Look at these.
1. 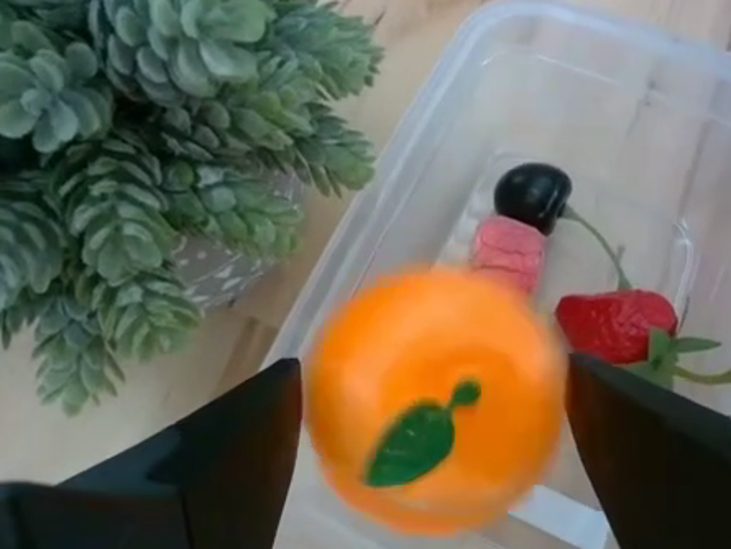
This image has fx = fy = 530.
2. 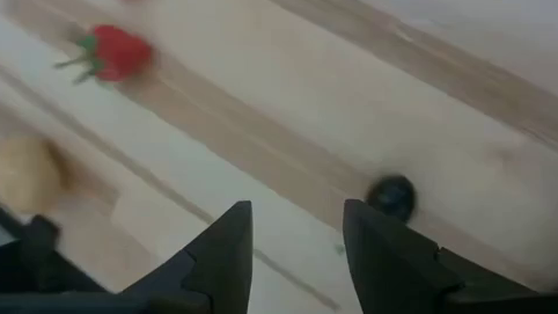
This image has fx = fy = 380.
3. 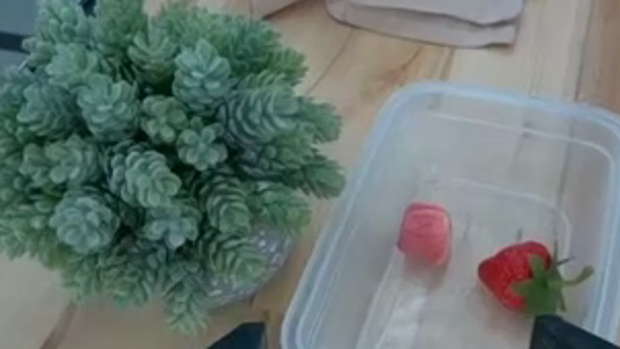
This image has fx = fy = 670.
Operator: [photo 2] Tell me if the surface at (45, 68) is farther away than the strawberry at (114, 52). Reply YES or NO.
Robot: YES
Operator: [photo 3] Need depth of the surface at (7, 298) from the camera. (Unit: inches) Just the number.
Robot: 13.8
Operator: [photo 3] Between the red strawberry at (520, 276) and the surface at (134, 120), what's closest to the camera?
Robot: surface at (134, 120)
